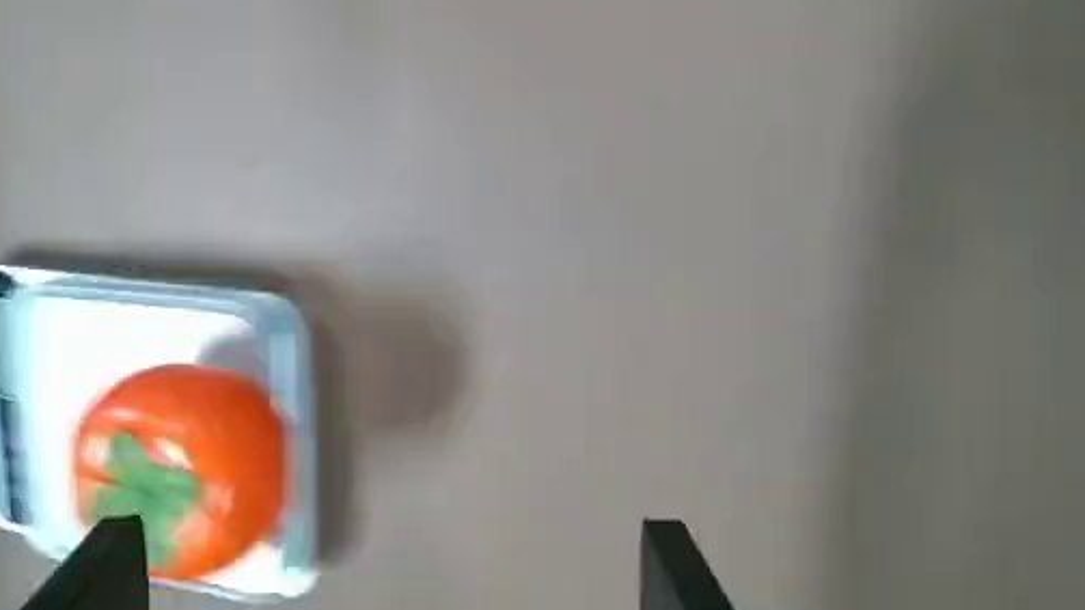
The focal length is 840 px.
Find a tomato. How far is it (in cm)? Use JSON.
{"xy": [180, 447], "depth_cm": 29.7}
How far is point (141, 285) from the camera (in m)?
0.382
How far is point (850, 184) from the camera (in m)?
0.301
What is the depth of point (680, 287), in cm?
32.7
